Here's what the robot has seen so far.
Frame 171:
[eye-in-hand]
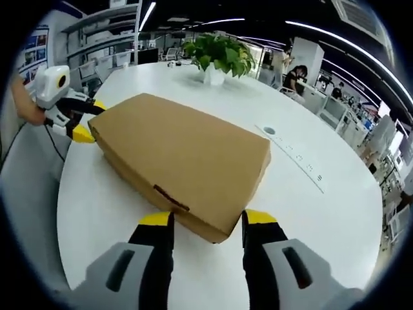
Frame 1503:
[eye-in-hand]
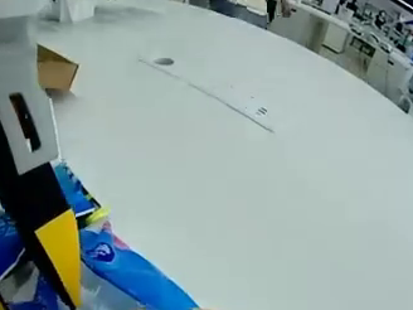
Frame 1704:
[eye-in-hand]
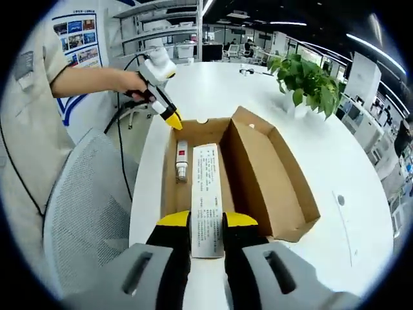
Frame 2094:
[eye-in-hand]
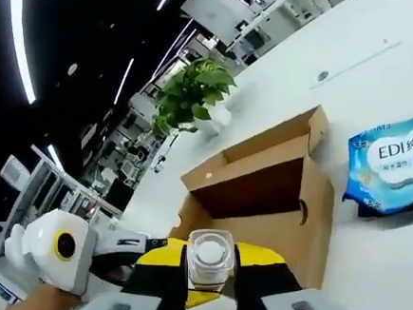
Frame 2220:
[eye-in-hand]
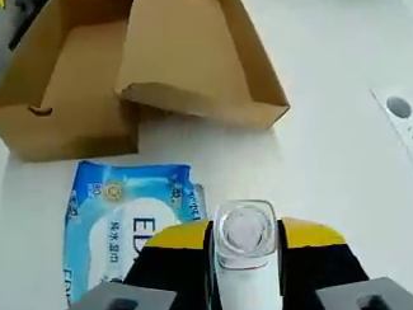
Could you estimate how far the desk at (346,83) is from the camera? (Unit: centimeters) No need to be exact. about 32 cm
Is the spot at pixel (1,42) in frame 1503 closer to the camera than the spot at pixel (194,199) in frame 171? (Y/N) Y
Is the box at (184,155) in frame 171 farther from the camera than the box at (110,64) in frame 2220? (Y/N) N
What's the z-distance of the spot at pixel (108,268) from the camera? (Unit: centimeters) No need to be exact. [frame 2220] about 18 cm
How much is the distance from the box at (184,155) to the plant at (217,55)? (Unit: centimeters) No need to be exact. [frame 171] about 58 cm
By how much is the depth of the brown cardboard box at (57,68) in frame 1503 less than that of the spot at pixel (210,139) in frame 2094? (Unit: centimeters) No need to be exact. 54 cm
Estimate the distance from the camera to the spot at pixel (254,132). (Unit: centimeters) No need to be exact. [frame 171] about 37 cm
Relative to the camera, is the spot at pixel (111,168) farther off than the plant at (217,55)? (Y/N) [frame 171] N
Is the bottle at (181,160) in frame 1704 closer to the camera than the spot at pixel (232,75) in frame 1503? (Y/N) Y
